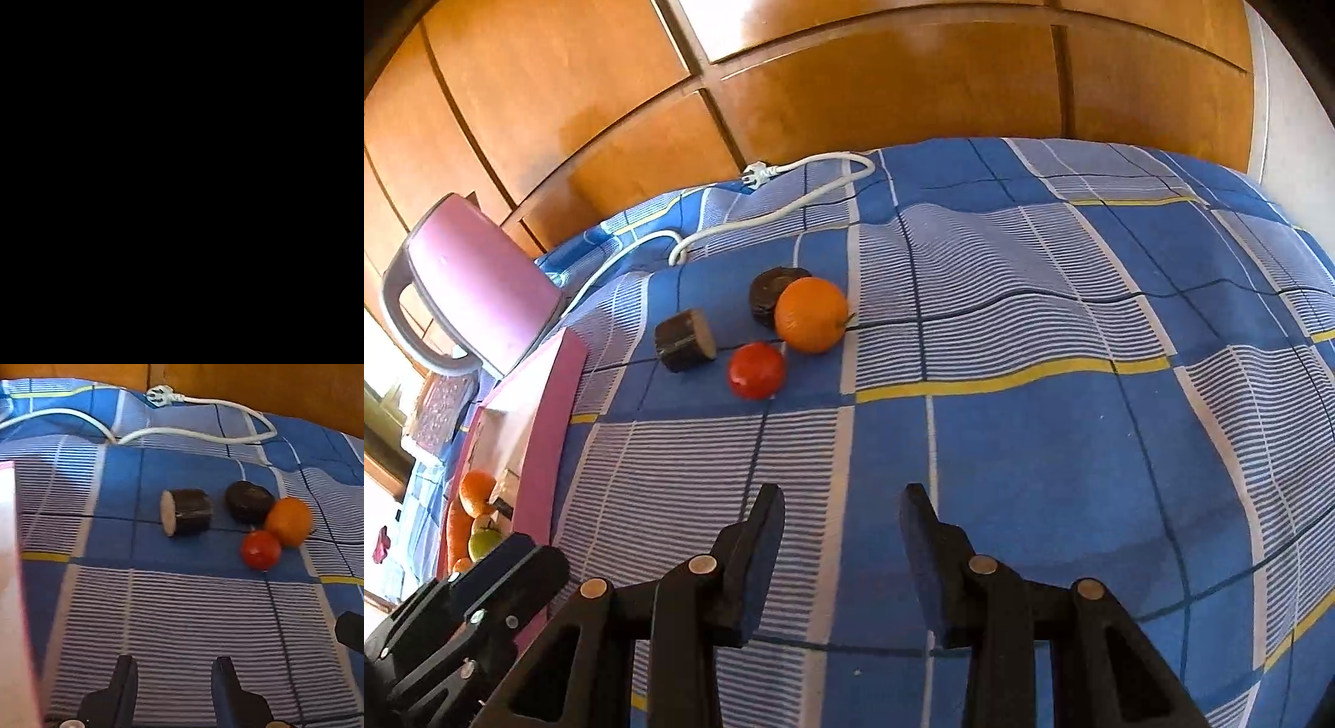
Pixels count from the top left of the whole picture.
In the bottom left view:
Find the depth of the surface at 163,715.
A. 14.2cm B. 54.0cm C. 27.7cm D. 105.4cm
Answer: A. 14.2cm
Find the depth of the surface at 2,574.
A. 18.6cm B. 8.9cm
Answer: A. 18.6cm
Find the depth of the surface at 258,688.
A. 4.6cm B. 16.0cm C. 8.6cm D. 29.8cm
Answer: B. 16.0cm
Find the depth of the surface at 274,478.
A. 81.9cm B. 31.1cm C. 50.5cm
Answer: B. 31.1cm
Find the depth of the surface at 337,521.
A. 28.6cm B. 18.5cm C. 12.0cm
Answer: A. 28.6cm
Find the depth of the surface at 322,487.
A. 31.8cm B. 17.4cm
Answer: A. 31.8cm
